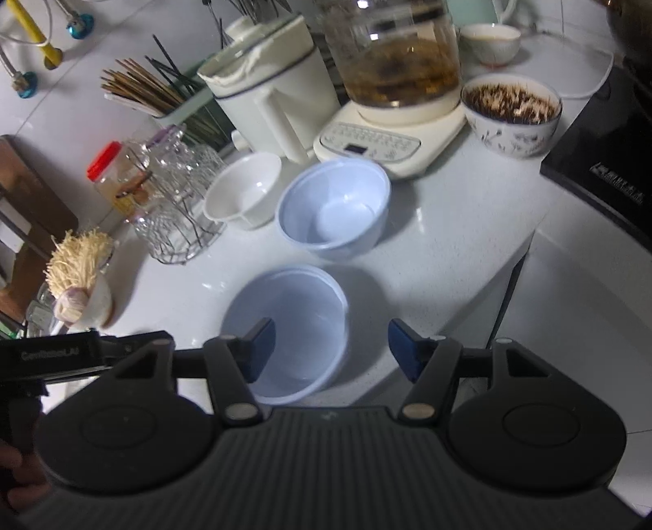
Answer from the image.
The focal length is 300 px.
Can you tell if pixel 564,280 is more than 5.7 inches away from the camera?
Answer:
yep
Who's farther from the camera here, pixel 277,192 or pixel 467,112?
Answer:
pixel 277,192
For this image, determine the depth of pixel 328,169. Measure in inches.
Answer:
around 13.1 inches
How far back from the lens is pixel 507,133? Measure in inches.
Answer:
around 9.8 inches
Measure pixel 328,169 to pixel 578,186, straight line. Measure in inches.
Answer:
around 11.1 inches
How far from the camera would you say pixel 578,186 is? Measure in inches.
Answer:
around 9.1 inches
camera to pixel 293,228 distance pls
Measure in inches.
Answer:
around 12.6 inches
